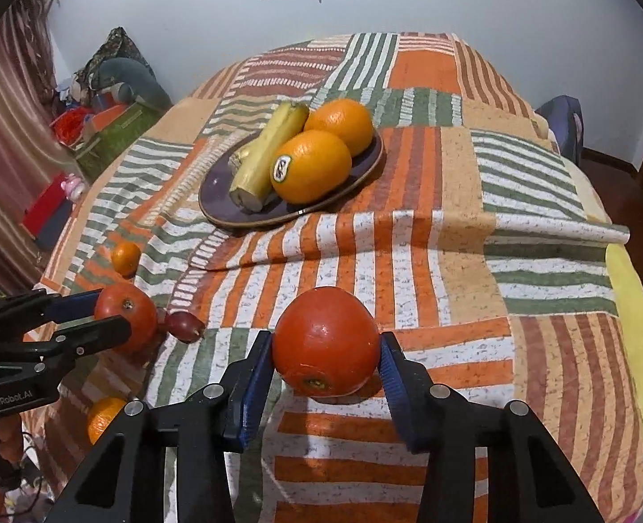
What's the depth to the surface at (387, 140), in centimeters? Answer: Around 27 cm
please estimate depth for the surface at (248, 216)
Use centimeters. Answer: Around 23 cm
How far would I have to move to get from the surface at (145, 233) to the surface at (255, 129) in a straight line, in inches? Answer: Around 8 in
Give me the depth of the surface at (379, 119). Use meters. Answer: Around 0.32 m
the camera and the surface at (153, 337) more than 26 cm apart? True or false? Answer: False
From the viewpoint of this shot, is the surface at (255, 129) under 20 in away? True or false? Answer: True
